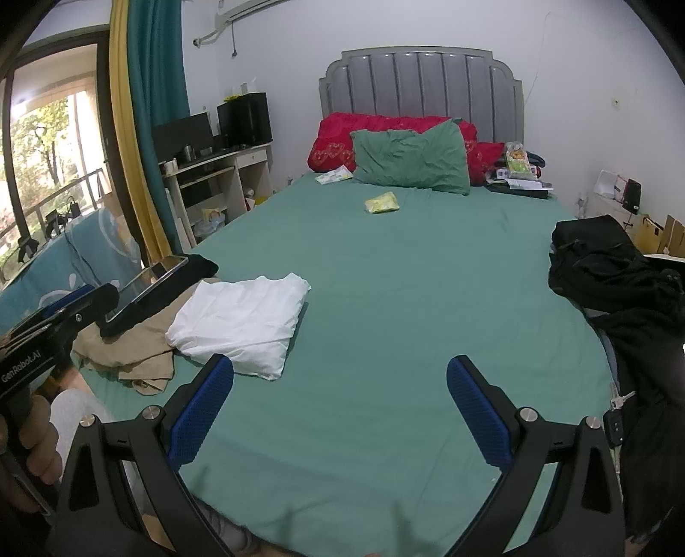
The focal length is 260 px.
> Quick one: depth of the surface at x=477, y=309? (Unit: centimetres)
Roughly 44.9 cm
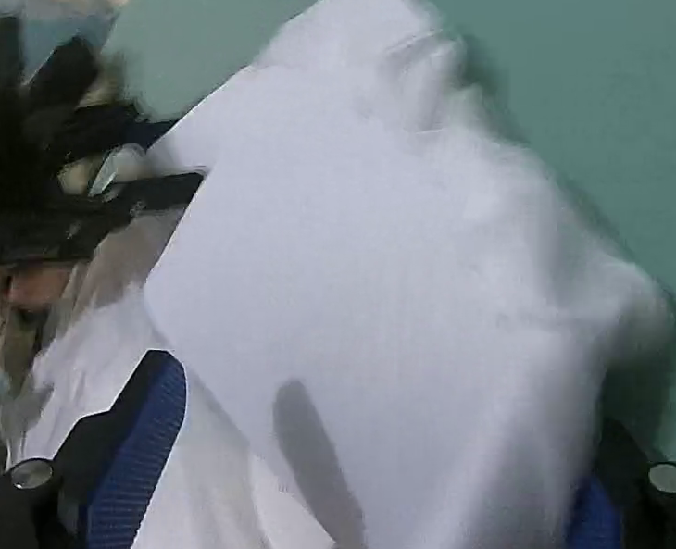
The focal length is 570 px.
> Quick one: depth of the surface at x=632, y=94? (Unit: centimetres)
Roughly 10.2 cm
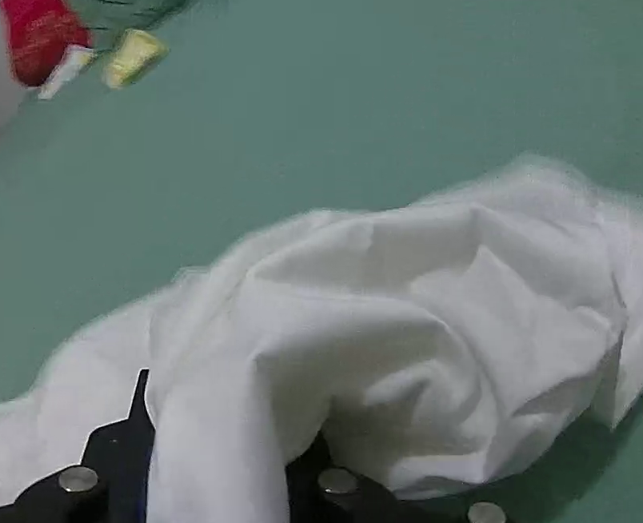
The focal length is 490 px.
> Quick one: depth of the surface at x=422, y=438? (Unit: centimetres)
Roughly 9.5 cm
